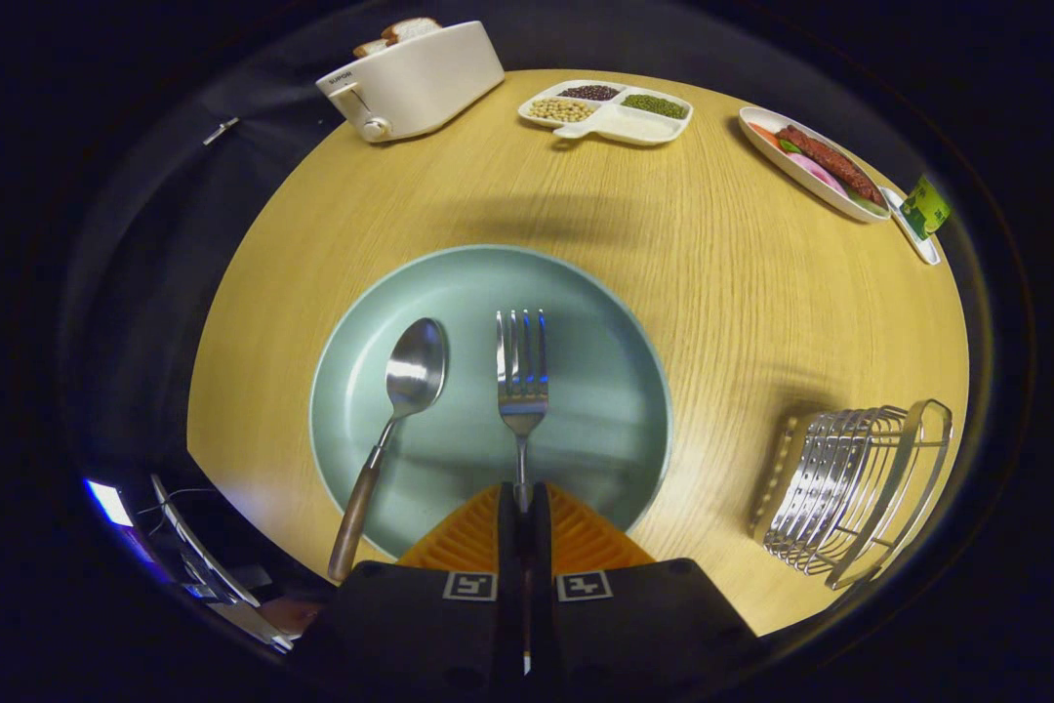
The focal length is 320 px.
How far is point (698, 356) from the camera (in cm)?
15.4
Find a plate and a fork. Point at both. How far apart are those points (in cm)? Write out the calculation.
Plate: at (600, 442), depth: about 14.9 cm
Fork: at (522, 379), depth: about 15.6 cm
Gap in the image plane: about 5.2 cm
Depth gap = 15.6 - 14.9 = 0.7 cm
Distance = sqrt(gap in the image plane^2 + depth gap^2) = sqrt(5.2^2 + 0.7^2) = 5.2 cm
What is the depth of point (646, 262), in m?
0.171
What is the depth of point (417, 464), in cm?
16.4
